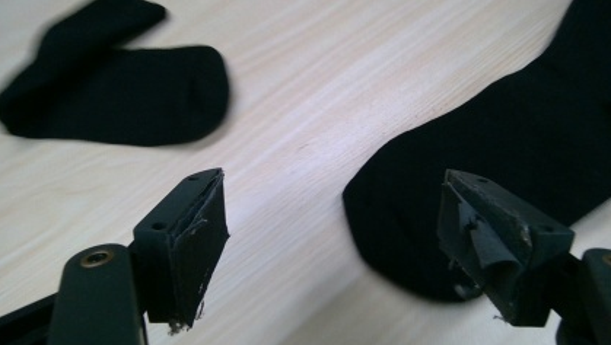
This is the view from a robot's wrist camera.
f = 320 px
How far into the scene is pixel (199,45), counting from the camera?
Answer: 22.0 cm.
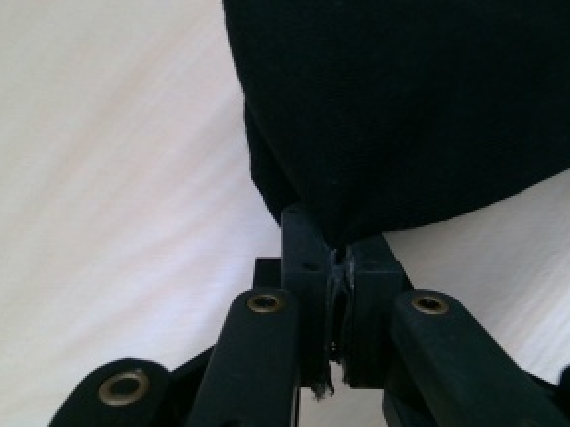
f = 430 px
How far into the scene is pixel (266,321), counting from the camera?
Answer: 6.9 cm.
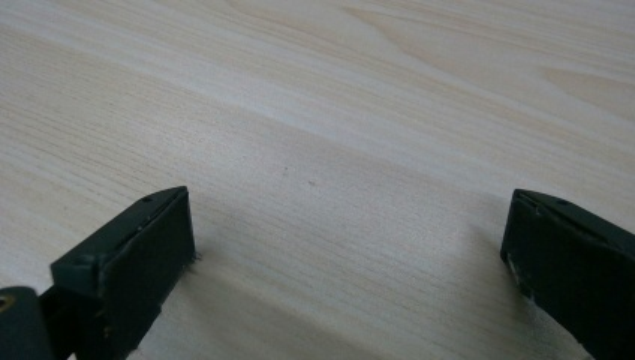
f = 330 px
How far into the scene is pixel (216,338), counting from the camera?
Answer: 9.1 cm.
